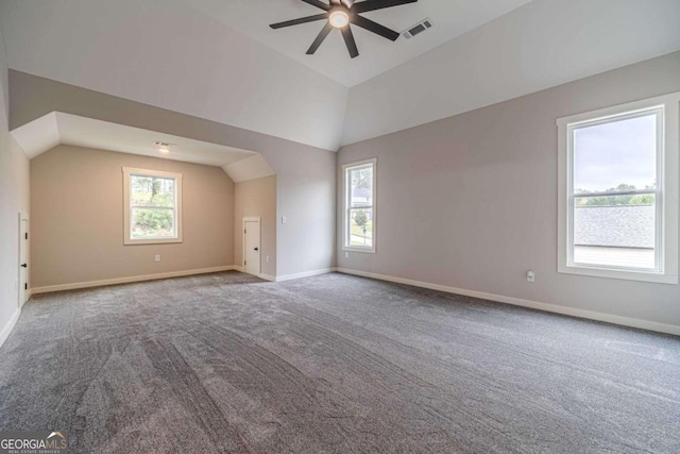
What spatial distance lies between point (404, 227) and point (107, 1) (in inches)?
209

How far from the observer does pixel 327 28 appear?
3.05m

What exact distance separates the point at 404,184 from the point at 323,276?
8.93 ft

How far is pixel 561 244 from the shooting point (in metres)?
3.82

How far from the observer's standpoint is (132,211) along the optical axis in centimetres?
583

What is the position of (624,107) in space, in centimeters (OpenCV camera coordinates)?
(349, -146, 337)

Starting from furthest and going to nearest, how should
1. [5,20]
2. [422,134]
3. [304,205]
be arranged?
[304,205], [422,134], [5,20]

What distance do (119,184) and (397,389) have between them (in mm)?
6432

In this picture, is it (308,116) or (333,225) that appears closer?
(308,116)

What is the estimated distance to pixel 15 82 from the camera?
3.16 meters

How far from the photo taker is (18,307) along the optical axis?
3.68 m

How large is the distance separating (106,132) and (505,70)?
20.1 feet

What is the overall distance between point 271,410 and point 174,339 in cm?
172

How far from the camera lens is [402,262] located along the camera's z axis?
5.69 metres

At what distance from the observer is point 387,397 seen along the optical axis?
2.00 meters

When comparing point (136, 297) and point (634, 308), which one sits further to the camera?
point (136, 297)

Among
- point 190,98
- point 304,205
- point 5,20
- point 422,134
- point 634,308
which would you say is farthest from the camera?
point 304,205

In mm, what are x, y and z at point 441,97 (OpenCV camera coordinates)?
(1736, -2218, 4699)

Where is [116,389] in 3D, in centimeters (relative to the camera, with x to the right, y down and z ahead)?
(-168, 122, 206)

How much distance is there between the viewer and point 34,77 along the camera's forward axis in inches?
128

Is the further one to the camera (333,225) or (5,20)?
(333,225)

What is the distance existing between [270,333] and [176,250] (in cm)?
449

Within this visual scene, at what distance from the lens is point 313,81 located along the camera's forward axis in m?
4.98
